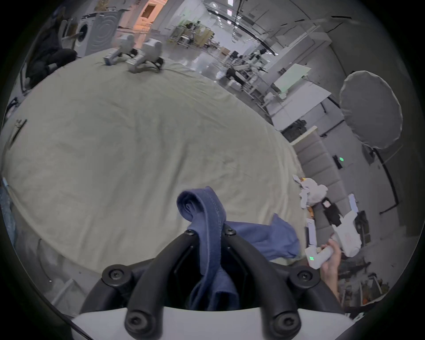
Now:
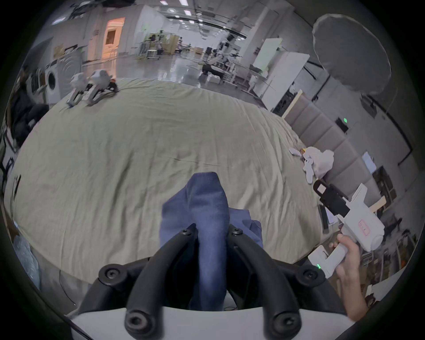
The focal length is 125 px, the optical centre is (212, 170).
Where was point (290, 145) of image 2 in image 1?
[294, 171]
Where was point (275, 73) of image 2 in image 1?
[292, 98]
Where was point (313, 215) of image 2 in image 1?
[301, 233]
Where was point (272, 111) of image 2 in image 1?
[281, 133]
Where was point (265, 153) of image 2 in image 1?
[278, 174]
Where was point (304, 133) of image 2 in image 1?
[307, 164]
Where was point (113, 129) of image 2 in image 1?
[164, 110]
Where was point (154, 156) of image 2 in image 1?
[207, 154]
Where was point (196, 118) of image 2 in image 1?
[235, 127]
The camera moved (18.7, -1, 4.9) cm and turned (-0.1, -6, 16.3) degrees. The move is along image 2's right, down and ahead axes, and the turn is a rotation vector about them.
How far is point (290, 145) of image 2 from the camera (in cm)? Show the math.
Match in image 1: (294, 171)
Lens distortion: too large to triangulate
Depth by eye: about 75.5 cm
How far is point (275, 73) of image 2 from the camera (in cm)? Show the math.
Match in image 1: (292, 98)
Lens distortion: too large to triangulate
Depth by eye: about 241.5 cm
